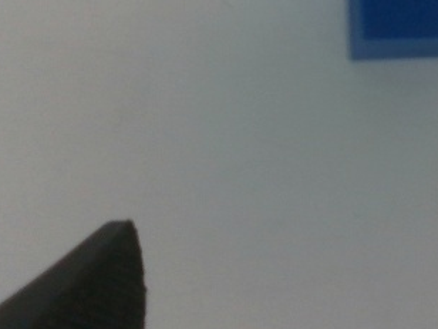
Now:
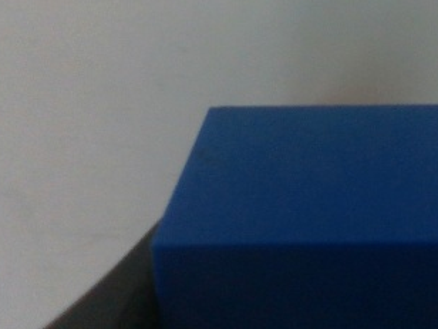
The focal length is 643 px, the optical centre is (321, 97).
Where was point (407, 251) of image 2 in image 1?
moved
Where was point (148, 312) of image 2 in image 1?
on the gripper
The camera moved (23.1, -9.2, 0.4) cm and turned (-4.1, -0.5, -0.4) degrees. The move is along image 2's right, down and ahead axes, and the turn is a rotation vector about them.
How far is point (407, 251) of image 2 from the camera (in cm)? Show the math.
Same point in image 1: it moved, so can't triangulate
Estimated depth ≈ 10.3 cm
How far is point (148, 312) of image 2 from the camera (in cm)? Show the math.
Same point in image 1: it moves with the camera, so can't triangulate
Estimated depth ≈ 9.0 cm
